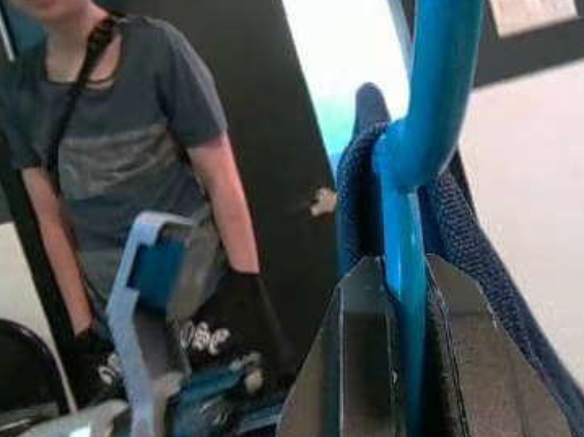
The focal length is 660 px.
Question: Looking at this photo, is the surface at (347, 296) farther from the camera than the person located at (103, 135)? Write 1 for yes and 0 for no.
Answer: 0

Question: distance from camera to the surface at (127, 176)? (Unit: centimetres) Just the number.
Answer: 114.7

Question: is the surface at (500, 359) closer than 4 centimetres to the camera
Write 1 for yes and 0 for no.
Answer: 0

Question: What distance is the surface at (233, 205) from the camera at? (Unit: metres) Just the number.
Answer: 1.172

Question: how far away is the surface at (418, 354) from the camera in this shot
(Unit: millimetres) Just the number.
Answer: 84

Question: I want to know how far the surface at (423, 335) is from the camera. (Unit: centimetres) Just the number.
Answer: 8.5

